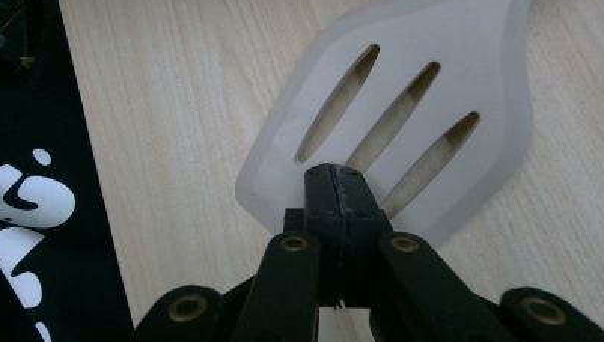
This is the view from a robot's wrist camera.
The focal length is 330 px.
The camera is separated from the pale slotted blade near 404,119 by 0.118 meters.
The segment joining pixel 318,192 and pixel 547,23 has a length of 0.104 meters.
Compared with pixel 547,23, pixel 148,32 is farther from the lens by 0.026 meters.
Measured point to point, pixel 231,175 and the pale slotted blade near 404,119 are 0.067 meters apart.
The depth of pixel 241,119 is 0.128 meters.
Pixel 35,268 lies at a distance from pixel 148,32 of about 0.112 meters.
